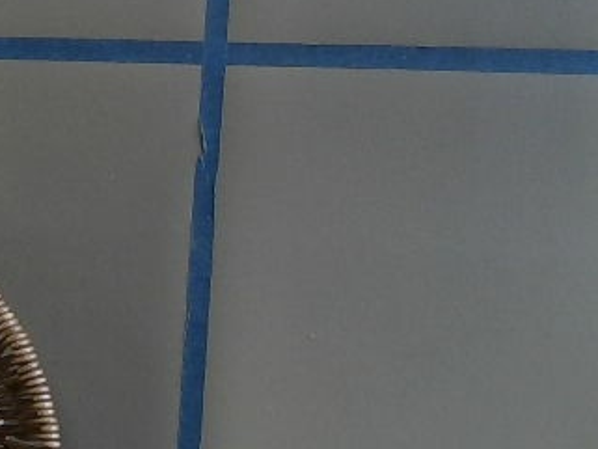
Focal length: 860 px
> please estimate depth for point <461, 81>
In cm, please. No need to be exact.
It's about 37 cm away.
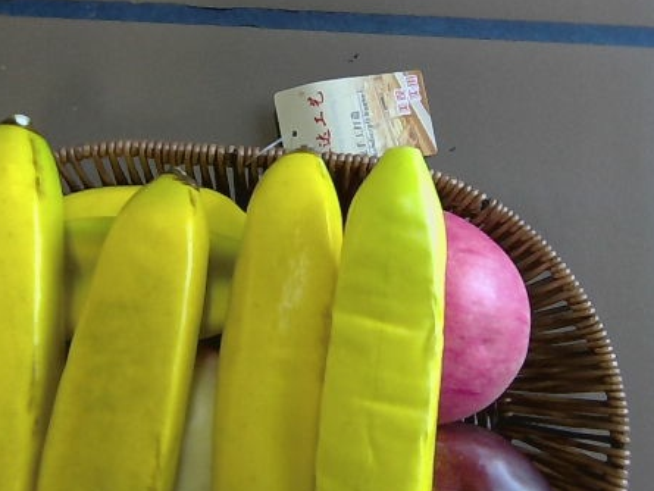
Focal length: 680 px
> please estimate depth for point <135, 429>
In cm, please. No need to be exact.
It's about 20 cm away.
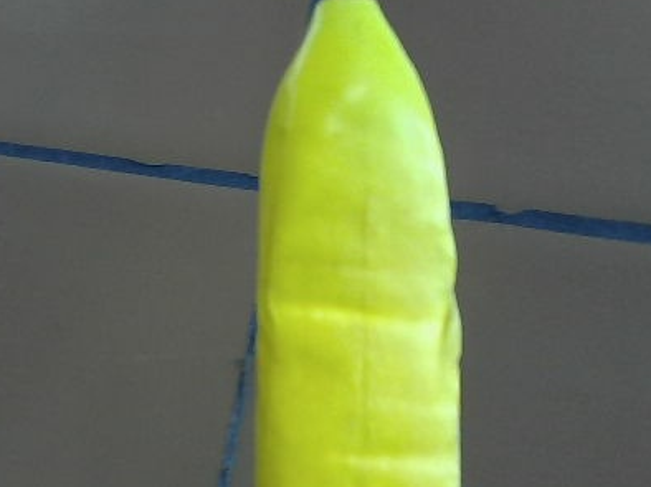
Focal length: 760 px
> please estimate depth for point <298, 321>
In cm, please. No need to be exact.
It's about 12 cm away.
